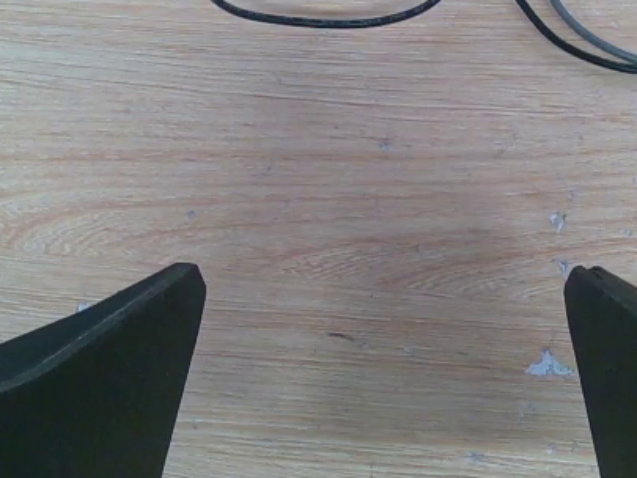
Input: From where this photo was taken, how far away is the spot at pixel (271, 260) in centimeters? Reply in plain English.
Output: Roughly 19.6 centimetres.
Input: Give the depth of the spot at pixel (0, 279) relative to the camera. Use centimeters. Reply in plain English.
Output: 21.3 centimetres, roughly.
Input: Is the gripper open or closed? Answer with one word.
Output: Open
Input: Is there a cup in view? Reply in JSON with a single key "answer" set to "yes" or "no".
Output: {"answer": "no"}
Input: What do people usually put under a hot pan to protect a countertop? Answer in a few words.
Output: A trivet or heatproof mat
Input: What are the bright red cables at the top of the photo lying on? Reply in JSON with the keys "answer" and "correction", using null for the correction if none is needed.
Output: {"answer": "a wood-grain surface", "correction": "The cables are black and grey, not bright red."}
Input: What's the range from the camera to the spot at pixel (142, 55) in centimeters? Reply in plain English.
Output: I'd say 22.5 centimetres.
